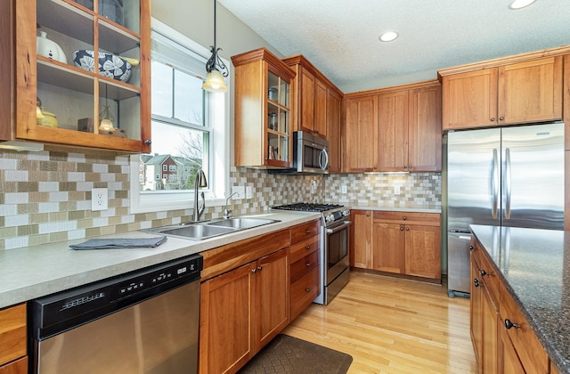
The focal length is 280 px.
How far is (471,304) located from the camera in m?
1.97

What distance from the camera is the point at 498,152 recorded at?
284cm

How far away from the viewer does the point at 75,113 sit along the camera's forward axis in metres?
1.25

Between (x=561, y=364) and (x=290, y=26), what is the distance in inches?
114

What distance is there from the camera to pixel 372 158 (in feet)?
12.6

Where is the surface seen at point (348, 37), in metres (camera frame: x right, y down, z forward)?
(0.65, -1.52, 2.88)

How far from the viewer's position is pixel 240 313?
167 centimetres

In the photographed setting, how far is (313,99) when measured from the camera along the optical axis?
3176mm

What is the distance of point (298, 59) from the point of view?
281 cm

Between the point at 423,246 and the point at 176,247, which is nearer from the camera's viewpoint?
the point at 176,247

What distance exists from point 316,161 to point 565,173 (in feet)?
7.71

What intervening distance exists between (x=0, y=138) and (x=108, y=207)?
642 mm

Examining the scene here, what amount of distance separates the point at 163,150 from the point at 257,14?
1.50 meters

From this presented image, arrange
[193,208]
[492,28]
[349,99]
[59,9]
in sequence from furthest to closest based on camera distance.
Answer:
[349,99]
[492,28]
[193,208]
[59,9]

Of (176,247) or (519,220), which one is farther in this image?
(519,220)

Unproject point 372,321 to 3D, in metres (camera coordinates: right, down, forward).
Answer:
(0.77, 1.18, 2.48)

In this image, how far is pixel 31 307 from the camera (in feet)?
2.73

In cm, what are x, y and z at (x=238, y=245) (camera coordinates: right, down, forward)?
(-27, 34, 164)

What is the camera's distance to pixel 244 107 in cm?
250

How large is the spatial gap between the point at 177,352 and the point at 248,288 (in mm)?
540

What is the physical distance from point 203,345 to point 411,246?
2.82 meters

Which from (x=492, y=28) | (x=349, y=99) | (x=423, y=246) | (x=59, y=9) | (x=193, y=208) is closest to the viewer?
(x=59, y=9)

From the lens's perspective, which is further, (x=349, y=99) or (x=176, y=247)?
(x=349, y=99)
